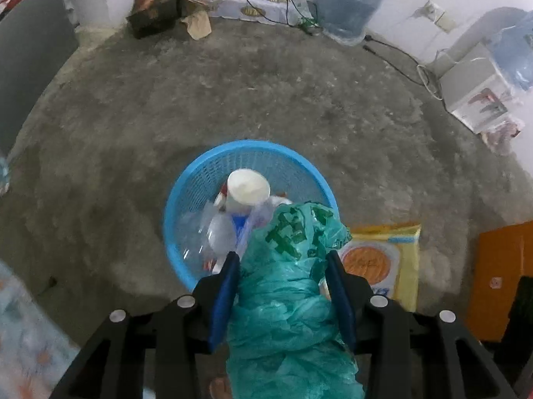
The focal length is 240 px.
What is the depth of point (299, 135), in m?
0.61
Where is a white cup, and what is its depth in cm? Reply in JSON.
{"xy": [248, 188], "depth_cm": 37.5}
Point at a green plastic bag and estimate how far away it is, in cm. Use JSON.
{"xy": [291, 369], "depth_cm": 7.8}
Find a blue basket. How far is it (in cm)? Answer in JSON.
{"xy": [289, 174], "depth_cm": 38.7}
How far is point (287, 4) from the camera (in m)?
0.66
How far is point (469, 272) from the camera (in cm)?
65.3
